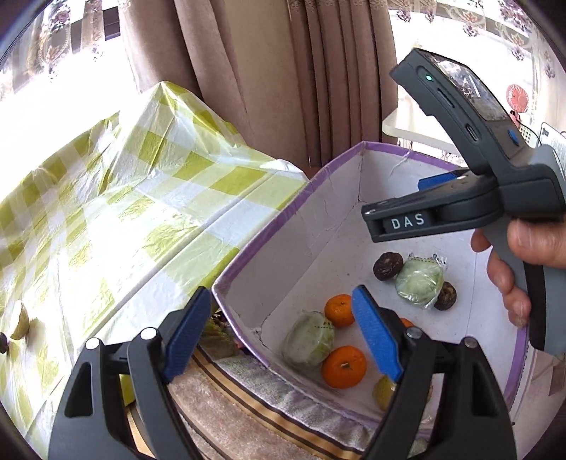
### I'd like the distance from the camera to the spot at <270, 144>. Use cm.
Roughly 69.0 centimetres from the viewpoint.

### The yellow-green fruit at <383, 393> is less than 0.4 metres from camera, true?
yes

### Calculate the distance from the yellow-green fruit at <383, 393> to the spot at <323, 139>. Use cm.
~83.0 centimetres

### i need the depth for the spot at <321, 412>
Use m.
About 0.100 metres.

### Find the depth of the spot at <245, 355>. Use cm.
16.1 centimetres from the camera.

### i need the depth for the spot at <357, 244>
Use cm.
That's 30.8 centimetres.

